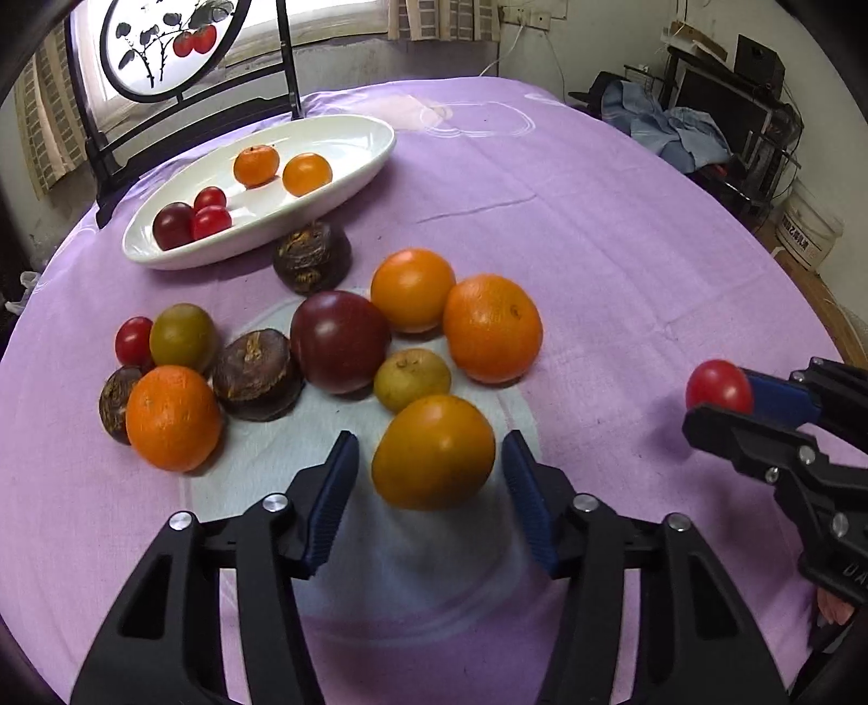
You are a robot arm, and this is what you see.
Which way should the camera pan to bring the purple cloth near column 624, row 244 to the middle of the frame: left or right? right
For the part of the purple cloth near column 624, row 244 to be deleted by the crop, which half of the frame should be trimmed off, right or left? right
